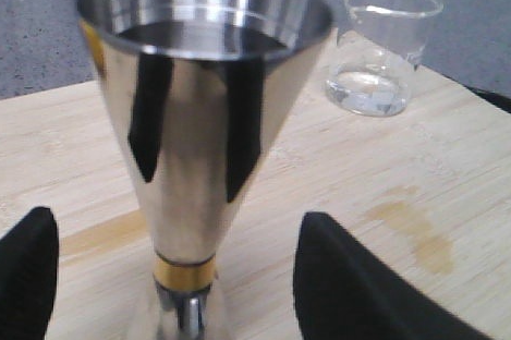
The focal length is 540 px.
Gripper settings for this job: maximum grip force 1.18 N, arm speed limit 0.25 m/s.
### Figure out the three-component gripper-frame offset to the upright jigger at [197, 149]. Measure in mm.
3 millimetres right, 33 millimetres up, 20 millimetres back

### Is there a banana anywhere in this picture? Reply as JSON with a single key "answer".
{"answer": "no"}

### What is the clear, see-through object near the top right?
a glass beaker

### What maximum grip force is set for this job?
The maximum grip force is set to 1.18 N.

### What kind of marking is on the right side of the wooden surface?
a brownish wet stain

